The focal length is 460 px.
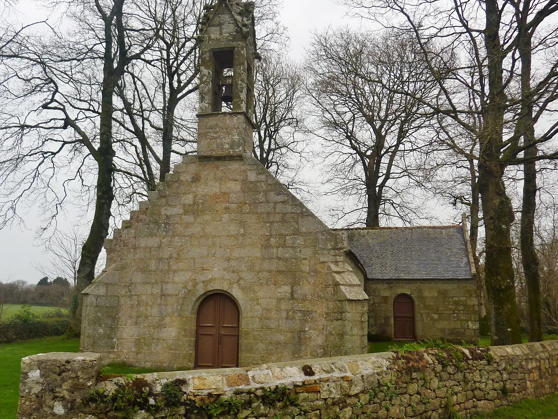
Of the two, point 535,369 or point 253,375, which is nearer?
point 253,375

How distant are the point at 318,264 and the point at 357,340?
176 centimetres

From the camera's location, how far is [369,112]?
24.6 metres

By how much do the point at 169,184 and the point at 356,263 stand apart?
8.39 meters

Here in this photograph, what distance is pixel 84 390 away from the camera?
4.73 meters

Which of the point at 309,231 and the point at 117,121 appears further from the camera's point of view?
the point at 117,121

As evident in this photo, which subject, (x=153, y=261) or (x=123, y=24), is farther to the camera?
(x=123, y=24)

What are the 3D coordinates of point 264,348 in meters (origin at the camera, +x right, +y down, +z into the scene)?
(-0.32, 3.04, 10.26)

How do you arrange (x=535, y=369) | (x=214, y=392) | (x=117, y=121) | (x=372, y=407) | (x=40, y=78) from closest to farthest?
(x=214, y=392), (x=372, y=407), (x=535, y=369), (x=40, y=78), (x=117, y=121)

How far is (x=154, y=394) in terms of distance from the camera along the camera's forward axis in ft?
16.1

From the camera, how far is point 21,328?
18.7 m

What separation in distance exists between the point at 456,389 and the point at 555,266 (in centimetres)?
2415

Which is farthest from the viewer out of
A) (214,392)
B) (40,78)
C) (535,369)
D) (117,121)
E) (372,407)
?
(117,121)

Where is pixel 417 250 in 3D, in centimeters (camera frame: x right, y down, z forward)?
(609, 181, 2079)

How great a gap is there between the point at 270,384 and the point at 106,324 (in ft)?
21.7

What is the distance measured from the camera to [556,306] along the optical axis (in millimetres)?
27187

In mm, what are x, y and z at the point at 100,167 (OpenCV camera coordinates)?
(-6887, -1630, 17580)

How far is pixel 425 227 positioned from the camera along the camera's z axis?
21.9 metres

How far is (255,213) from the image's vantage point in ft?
35.2

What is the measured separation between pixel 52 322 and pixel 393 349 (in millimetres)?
17501

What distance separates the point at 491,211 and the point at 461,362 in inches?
196

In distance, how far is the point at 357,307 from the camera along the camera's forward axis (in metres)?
9.72

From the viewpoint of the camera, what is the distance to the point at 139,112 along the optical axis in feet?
64.9
